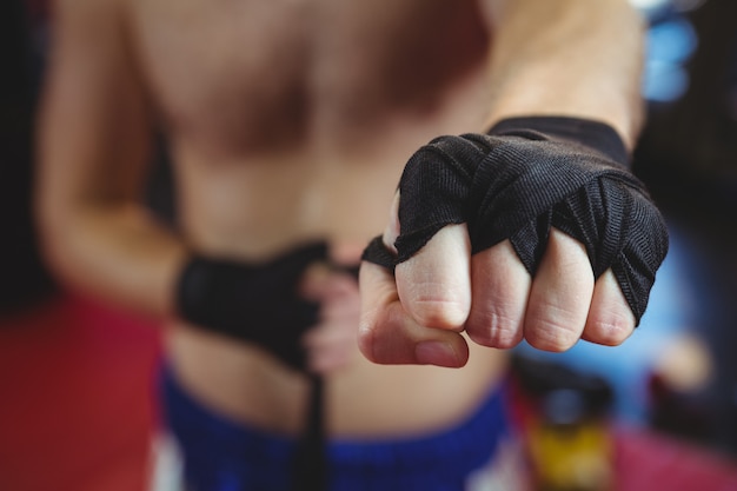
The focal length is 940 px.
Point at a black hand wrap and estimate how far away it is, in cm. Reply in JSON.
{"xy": [536, 199], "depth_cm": 33.2}
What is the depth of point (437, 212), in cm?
33.2
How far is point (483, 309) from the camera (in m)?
0.325
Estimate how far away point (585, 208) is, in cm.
33.5
